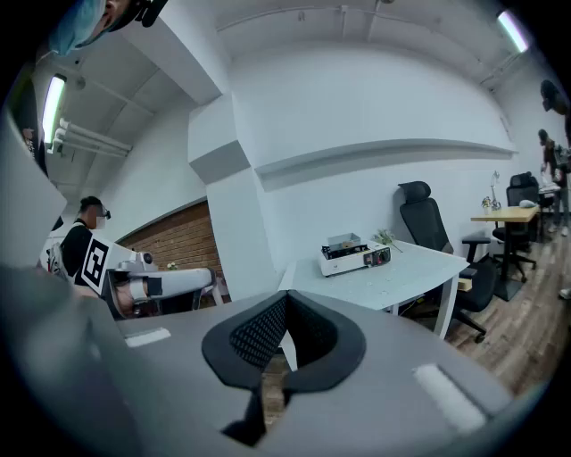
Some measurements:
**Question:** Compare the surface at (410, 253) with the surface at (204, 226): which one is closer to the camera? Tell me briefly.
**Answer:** Should be the surface at (410, 253).

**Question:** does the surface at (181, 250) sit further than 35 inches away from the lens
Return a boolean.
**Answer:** True

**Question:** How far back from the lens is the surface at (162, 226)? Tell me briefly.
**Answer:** 49.2 inches from the camera.

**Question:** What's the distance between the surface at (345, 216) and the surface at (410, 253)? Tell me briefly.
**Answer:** About 20.1 inches.

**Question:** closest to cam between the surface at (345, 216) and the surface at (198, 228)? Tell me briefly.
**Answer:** The surface at (345, 216), it seems.

